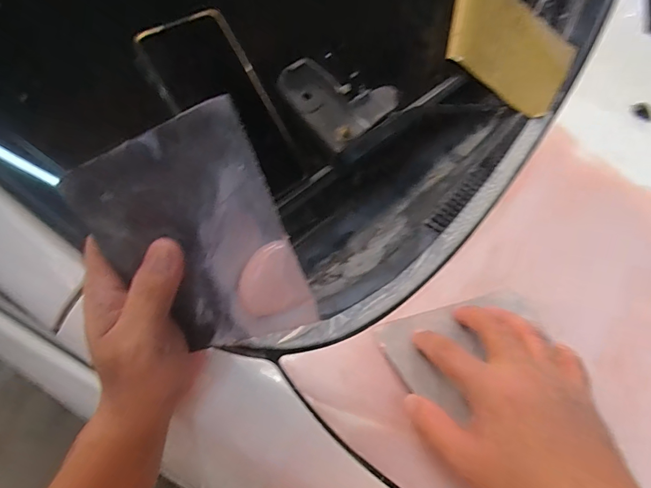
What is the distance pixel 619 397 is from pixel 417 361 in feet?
0.634

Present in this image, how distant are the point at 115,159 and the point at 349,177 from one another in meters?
0.233

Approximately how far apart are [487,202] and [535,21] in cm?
26.6

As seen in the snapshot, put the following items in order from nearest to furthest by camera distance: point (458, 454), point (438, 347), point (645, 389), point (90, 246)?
point (90, 246), point (458, 454), point (438, 347), point (645, 389)

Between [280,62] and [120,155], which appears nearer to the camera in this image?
[120,155]

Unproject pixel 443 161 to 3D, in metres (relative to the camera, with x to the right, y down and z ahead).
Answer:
(0.133, -0.093, 0.451)

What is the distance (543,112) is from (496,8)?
5.43 inches

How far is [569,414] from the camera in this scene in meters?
0.234

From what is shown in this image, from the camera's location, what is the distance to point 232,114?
0.621 feet

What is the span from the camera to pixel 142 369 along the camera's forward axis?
0.212m

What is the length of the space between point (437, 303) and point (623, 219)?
22.4 centimetres

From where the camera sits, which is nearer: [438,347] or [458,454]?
[458,454]

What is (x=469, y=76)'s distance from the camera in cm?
45.6

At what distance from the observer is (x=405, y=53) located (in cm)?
46.2

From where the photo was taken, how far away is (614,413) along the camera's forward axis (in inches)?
13.57

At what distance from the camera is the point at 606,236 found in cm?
39.5

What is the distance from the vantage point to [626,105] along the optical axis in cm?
47.3

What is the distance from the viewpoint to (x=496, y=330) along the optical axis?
0.283m

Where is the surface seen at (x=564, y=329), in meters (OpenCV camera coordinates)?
(0.218, 0.078, 0.362)

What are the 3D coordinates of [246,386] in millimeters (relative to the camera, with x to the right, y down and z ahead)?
(-99, 178, 497)

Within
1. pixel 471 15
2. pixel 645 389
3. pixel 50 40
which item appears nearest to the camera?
pixel 50 40

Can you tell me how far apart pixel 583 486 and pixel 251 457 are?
0.401 metres

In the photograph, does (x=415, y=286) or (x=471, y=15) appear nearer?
(x=415, y=286)
